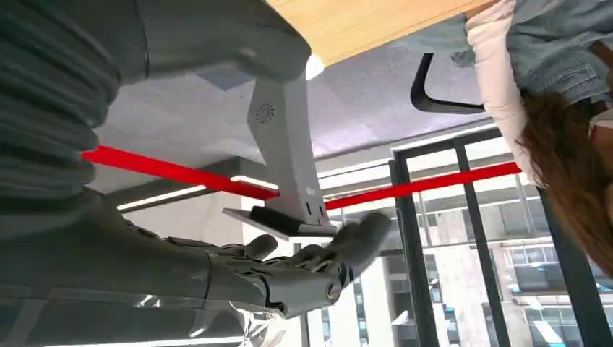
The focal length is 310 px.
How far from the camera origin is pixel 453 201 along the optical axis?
10.808 feet

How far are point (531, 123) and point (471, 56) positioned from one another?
0.213m

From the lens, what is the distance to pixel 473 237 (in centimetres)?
308.8

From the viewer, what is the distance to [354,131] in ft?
10.259

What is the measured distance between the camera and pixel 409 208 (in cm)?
337.8

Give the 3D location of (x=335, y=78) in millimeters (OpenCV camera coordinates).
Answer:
(190, -665, 2137)

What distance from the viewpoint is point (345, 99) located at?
2.440 metres

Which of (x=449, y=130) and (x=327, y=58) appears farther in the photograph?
(x=449, y=130)

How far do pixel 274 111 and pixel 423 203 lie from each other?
2.616 m

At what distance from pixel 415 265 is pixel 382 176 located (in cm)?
113.5

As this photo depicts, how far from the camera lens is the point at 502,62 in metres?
0.677

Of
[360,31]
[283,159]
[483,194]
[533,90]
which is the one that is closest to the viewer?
[360,31]

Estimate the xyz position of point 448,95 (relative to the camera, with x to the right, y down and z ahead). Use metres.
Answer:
(1.183, -0.669, 2.605)

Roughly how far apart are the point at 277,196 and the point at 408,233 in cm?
247.0

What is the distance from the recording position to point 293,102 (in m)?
1.361

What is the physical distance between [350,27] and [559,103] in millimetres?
518

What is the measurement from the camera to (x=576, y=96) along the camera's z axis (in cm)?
65.7

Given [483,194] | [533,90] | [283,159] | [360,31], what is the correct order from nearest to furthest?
[360,31] < [533,90] < [283,159] < [483,194]

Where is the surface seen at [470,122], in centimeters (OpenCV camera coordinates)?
(168.3, -54.9, 321.2)

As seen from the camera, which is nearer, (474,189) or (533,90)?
(533,90)

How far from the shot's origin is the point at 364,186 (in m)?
3.911

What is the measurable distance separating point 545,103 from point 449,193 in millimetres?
2807

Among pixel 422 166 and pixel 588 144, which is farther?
pixel 422 166
